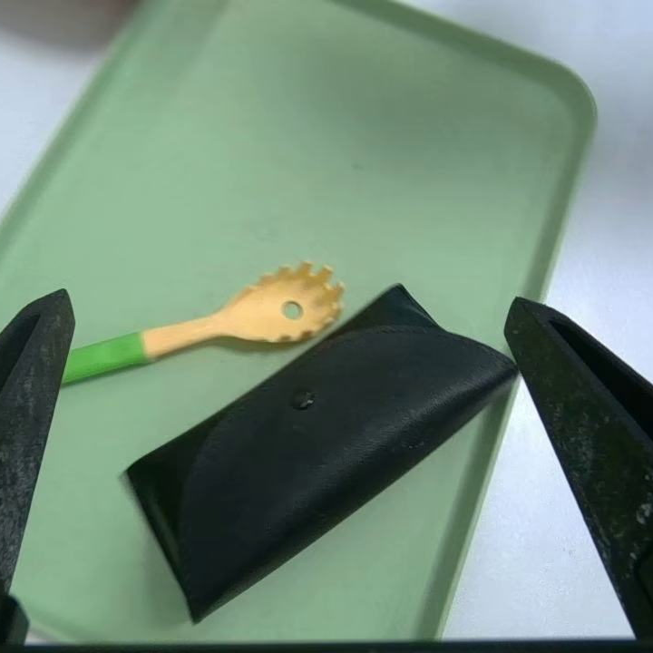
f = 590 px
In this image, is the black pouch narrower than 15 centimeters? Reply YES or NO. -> YES
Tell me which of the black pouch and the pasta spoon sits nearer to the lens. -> black pouch
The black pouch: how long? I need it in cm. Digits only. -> 16.1
